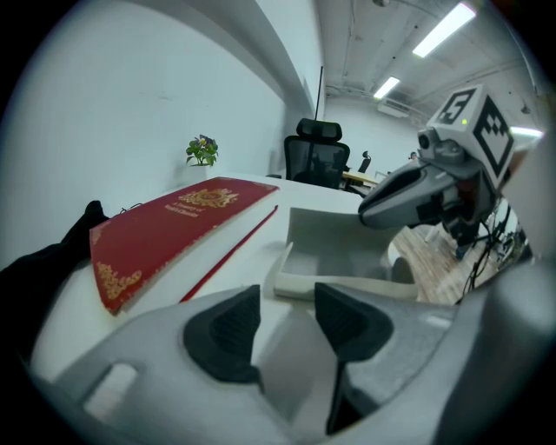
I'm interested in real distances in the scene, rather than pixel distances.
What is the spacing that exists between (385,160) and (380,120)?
1255 millimetres

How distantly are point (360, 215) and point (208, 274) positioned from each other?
0.179m

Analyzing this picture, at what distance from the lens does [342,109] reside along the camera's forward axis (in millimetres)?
2937

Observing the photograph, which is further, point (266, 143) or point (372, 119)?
point (372, 119)

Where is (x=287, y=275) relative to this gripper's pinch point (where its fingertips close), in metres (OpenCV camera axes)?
(-0.003, -0.007, 0.001)

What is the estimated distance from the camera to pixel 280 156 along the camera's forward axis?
1.177 meters

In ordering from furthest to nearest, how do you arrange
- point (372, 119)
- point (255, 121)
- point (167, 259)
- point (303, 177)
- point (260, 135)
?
point (372, 119), point (303, 177), point (260, 135), point (255, 121), point (167, 259)

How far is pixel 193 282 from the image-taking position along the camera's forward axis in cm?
9.8

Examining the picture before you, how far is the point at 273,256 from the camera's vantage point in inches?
6.23

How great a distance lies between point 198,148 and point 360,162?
4.406 meters

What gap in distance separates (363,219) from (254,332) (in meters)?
0.148

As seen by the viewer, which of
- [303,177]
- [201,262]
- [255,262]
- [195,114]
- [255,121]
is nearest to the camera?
[201,262]

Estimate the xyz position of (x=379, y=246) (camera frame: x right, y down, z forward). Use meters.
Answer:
(0.133, 0.033, 0.155)

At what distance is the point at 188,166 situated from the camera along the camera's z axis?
1.071ft

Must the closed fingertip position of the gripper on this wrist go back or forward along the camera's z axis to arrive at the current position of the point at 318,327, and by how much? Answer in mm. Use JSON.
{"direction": "back", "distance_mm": 25}

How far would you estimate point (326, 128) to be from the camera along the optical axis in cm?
83.3

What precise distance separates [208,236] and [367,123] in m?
4.851

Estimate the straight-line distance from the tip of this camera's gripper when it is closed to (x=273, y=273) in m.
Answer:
0.031

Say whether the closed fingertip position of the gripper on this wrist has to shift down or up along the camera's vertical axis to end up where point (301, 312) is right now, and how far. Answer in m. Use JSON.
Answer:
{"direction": "down", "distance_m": 0.023}

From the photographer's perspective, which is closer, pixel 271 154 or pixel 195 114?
pixel 195 114

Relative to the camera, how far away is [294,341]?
0.076 meters

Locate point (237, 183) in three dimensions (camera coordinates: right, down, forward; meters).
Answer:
(-0.090, -0.078, 0.250)

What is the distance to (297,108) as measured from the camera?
1.239 meters

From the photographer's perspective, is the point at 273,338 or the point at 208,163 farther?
the point at 208,163

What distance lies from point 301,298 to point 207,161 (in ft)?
1.377

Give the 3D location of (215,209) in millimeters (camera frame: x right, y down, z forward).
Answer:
(-82, -16, 149)

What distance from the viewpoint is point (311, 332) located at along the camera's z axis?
3.22 inches
